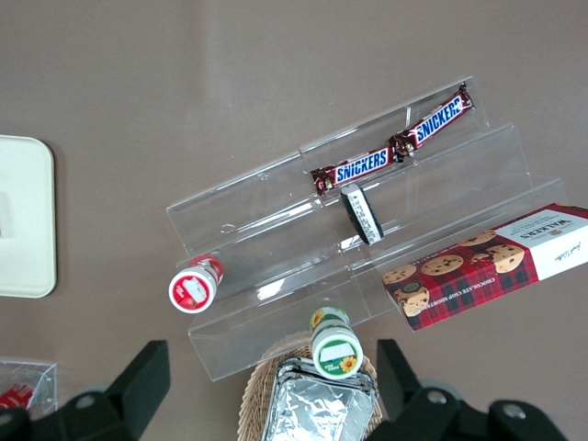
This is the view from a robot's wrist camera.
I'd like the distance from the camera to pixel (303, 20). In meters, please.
about 0.540 m
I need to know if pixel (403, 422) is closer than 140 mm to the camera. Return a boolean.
true
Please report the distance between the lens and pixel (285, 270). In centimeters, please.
about 59.2 cm
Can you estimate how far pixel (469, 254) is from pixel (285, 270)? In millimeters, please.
about 287 mm
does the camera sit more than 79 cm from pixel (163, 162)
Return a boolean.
false
